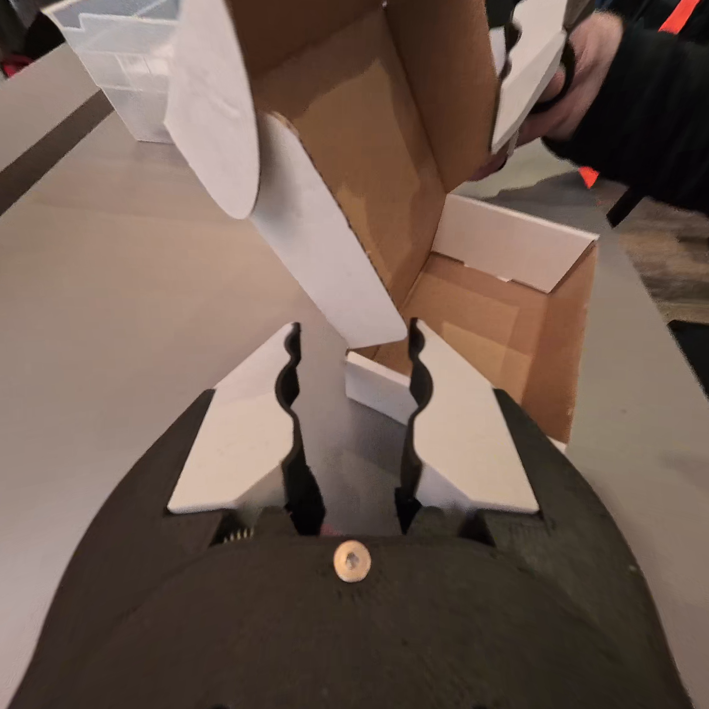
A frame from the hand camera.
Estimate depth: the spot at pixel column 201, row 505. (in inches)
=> 2.4 in
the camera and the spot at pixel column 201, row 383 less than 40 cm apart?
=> yep
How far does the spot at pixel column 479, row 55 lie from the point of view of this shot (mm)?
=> 140 mm
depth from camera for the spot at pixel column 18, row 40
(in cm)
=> 174.5 cm
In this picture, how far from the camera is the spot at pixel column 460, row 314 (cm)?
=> 22.2 cm
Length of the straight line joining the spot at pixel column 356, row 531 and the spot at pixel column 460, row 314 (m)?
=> 0.159 m
